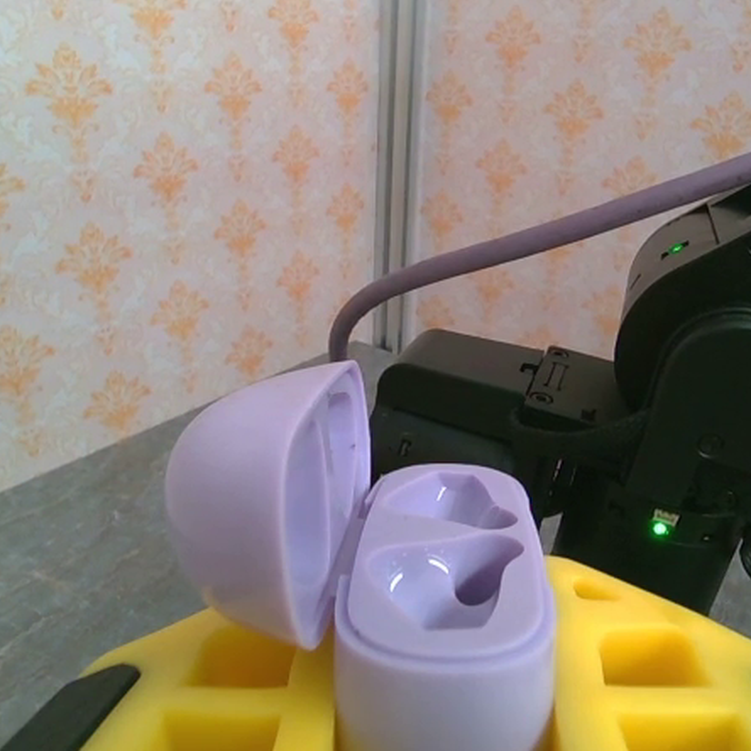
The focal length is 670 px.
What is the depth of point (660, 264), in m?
0.176
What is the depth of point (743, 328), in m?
0.150
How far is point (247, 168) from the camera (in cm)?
60.6
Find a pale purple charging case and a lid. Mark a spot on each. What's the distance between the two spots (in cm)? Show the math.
Pale purple charging case: pixel (423, 567), depth ≈ 6.8 cm
Lid: pixel (269, 467), depth ≈ 5.6 cm
Difference in the image plane ≈ 1.8 cm
Depth difference = 6.8 − 5.6 = 1.2 cm
Distance = √(difference in the image plane² + depth difference²) = √(1.8² + 1.2²) = 2.2 cm
